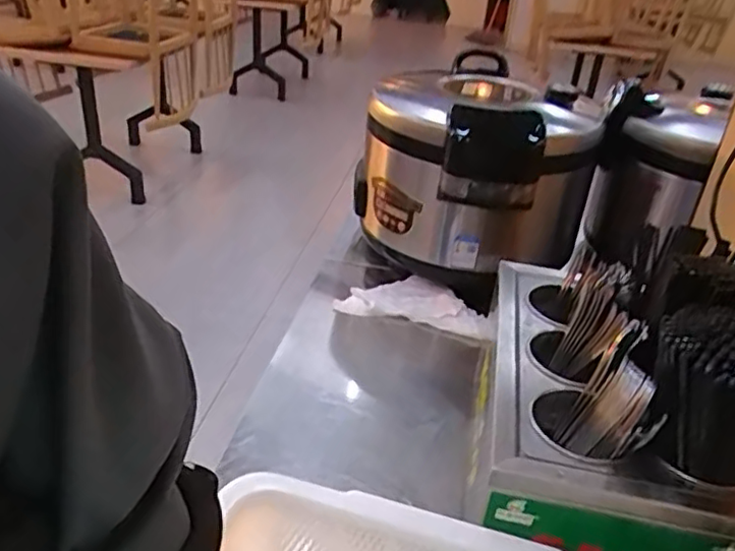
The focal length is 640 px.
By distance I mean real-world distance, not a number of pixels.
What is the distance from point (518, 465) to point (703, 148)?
78.6cm

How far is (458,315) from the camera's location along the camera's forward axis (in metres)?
1.132

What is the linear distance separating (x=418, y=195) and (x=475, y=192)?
0.140m

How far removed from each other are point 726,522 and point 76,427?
0.524m

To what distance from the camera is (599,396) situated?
0.663m

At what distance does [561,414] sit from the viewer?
2.223 feet

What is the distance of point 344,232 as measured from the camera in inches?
53.46

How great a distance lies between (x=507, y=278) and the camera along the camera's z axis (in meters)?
0.897

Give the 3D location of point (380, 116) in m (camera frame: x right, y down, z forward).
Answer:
(0.023, -0.284, 1.149)

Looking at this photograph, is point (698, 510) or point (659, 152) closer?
point (698, 510)

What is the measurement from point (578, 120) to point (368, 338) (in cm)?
58.2

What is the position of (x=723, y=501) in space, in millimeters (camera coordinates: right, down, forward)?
(309, 197, 561)

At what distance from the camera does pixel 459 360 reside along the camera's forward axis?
1.077 metres

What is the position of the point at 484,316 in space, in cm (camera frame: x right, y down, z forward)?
(20.4, 7.2, 112.5)

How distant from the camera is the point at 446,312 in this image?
113.1 cm

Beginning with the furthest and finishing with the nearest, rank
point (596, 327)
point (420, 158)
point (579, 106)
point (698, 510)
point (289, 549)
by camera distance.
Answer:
point (579, 106), point (420, 158), point (596, 327), point (289, 549), point (698, 510)

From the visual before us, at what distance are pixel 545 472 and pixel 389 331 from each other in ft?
2.045

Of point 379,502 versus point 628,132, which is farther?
point 628,132

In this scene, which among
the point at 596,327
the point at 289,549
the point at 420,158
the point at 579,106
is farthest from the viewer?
the point at 579,106

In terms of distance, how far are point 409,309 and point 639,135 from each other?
53.4 cm

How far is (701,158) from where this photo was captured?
1094 millimetres

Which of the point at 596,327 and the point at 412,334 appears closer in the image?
the point at 596,327

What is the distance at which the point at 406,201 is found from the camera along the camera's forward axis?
1158mm
